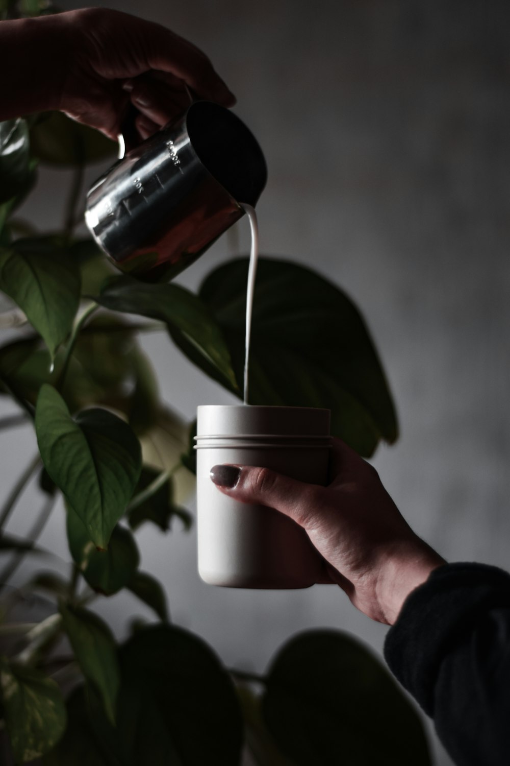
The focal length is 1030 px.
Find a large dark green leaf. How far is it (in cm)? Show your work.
Pixel: (303, 347)
Edge pixels: (221, 266), (395, 437)
Apparent size = sqrt((395 - 221)**2 + (437 - 266)**2) = 244 px
True size ~ 16.6 cm
Distance = focal length * true size / apparent size = 1030 * 16.6 / 244 = 70.1 cm
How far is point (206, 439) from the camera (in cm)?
55.2
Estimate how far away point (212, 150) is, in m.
0.602
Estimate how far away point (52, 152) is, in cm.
85.3
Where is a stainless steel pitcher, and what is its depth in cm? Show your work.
Pixel: (177, 191)
Edge pixels: (106, 253), (247, 128)
Apparent size = sqrt((247 - 106)**2 + (253 - 128)**2) = 188 px
True size ~ 11.2 cm
Distance = focal length * true size / apparent size = 1030 * 11.2 / 188 = 61.4 cm
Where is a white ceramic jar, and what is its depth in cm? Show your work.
Pixel: (254, 525)
Edge pixels: (249, 587), (264, 407)
Apparent size = sqrt((264 - 249)**2 + (587 - 407)**2) = 181 px
True size ~ 9.5 cm
Distance = focal length * true size / apparent size = 1030 * 9.5 / 181 = 54.1 cm
